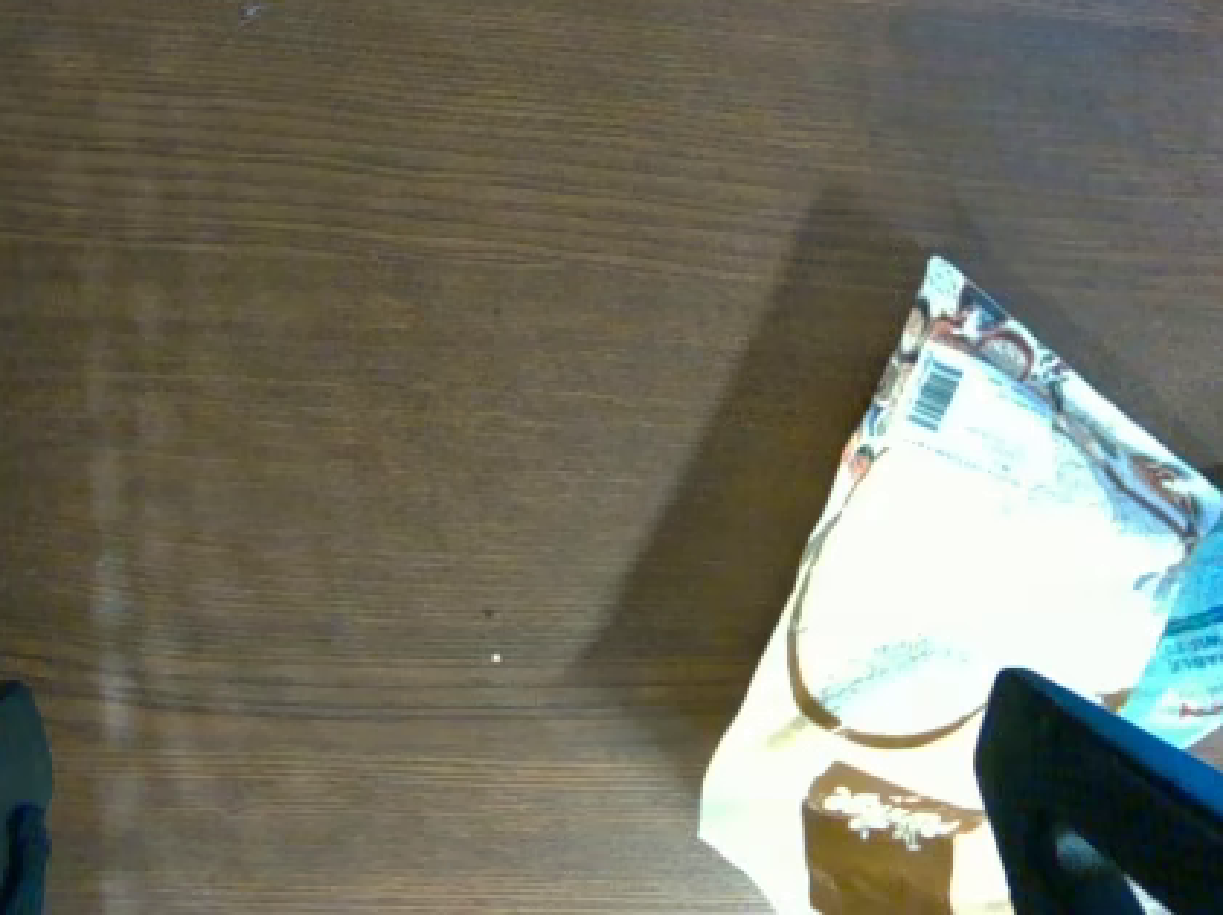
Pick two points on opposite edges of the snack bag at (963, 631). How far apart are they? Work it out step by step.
True size: about 11.5 cm
Endpoints: (802, 559), (1107, 696)
Apparent size = sqrt((1107 - 802)^2 + (696 - 559)^2) = 334 px
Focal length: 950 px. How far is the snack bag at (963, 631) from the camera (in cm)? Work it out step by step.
Distance = focal length * true size / apparent size = 950 * 11.5 / 334 = 32.7 cm
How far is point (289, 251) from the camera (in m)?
0.328
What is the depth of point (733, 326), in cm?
34.1
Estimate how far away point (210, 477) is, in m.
0.327
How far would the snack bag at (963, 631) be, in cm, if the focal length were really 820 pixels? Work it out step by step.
Distance = focal length * true size / apparent size = 820 * 11.5 / 334 = 28.2 cm
